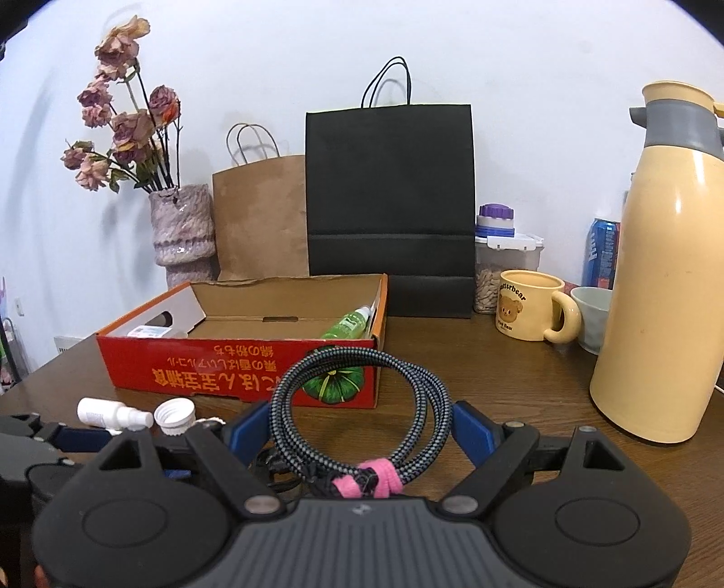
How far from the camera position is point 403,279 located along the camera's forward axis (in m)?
0.498

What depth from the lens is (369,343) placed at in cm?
27.0

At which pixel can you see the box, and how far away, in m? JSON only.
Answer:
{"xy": [235, 367], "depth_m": 0.291}

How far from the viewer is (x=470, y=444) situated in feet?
0.372

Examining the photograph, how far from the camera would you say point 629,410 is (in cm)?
21.8

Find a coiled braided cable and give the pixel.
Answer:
(362,407)

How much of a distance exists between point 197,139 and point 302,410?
626 millimetres

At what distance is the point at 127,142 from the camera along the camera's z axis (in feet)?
1.293

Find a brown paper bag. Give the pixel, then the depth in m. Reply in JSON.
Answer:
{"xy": [260, 217], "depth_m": 0.552}

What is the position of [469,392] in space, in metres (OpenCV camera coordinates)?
(0.103, 0.064, 0.314)

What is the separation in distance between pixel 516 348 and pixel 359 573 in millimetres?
409

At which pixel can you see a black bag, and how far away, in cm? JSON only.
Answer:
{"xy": [389, 204], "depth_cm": 46.6}

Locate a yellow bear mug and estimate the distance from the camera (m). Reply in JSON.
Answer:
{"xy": [530, 312], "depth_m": 0.399}

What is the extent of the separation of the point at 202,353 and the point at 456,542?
0.965ft

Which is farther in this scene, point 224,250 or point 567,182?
point 224,250

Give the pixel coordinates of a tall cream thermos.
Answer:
[670,294]

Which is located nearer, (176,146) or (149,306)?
(149,306)

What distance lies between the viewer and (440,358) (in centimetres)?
38.4

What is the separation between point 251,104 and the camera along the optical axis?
53.2 centimetres

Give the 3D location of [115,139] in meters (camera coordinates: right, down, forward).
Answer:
(-0.419, -0.317, 0.383)

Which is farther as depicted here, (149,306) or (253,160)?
(253,160)

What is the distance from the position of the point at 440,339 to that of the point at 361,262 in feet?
0.551

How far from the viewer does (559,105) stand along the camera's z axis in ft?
1.435
